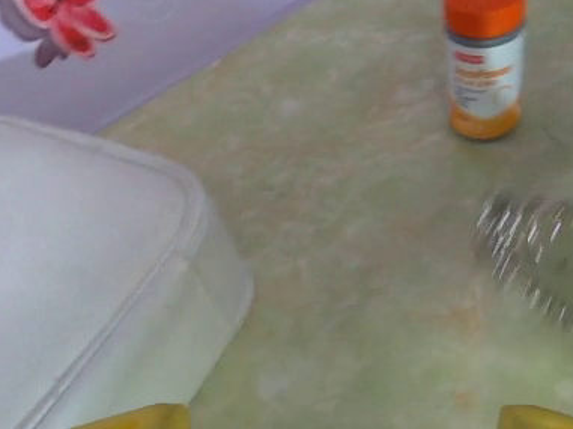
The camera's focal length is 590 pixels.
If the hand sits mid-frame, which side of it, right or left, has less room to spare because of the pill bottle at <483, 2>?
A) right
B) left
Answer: A) right
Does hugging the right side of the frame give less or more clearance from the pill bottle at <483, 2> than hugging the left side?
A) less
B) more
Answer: A) less
